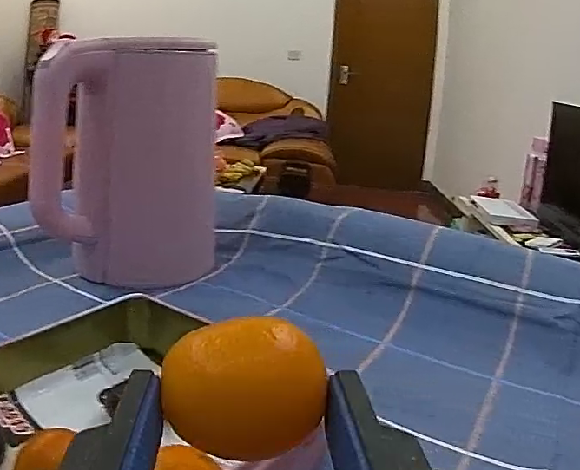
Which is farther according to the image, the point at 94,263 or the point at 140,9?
the point at 140,9

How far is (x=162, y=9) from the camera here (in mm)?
4083

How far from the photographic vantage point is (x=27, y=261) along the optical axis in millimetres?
455

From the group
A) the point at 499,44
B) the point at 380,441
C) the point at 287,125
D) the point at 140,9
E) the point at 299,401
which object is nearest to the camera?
the point at 380,441

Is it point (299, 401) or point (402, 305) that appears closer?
point (299, 401)

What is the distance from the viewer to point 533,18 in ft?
8.24

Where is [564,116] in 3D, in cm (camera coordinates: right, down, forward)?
(109.2, -46.6, 187.3)

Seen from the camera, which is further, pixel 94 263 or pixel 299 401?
pixel 94 263

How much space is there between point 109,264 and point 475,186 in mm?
3327

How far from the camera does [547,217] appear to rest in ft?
6.59

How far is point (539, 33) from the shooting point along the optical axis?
8.005 ft

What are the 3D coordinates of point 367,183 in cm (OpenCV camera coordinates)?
(67.0, -44.2, 454.3)

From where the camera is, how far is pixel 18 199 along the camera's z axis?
2466 millimetres

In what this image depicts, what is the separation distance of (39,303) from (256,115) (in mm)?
3657

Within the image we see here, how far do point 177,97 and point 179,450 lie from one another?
11.86 inches

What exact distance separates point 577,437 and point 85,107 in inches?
17.27

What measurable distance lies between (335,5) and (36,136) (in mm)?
4203

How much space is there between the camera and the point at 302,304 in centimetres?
43.6

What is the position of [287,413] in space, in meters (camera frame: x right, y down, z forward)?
(0.000, 0.038, 0.110)

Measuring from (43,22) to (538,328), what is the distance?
4.71 metres

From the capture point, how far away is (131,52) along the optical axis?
39.3cm

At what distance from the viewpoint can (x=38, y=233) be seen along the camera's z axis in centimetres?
49.0

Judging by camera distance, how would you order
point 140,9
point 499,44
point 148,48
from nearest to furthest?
point 148,48, point 499,44, point 140,9
